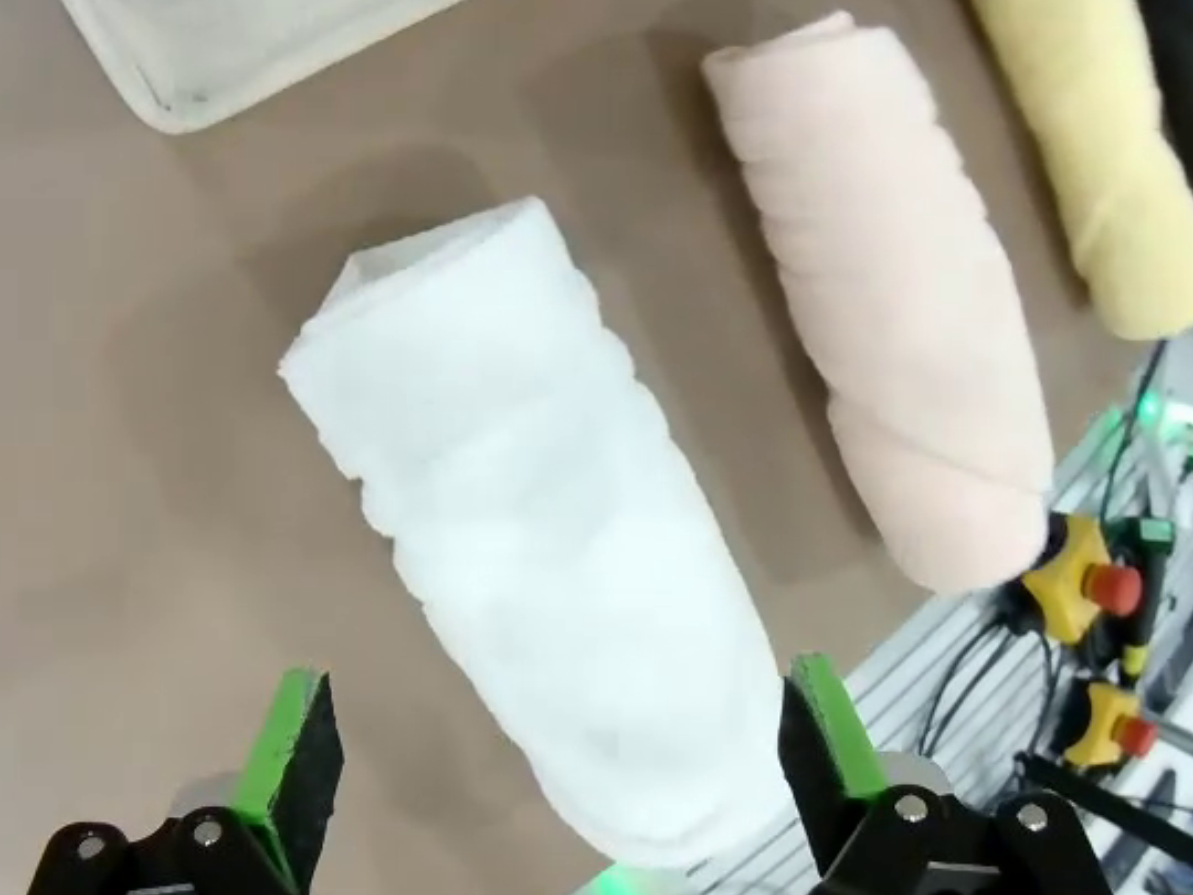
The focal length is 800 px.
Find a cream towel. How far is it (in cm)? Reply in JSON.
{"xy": [893, 268], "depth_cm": 23.5}
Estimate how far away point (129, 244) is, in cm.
20.9
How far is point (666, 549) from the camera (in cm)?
21.3
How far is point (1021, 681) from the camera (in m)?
0.614
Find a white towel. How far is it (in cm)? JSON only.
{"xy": [462, 381], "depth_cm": 18.7}
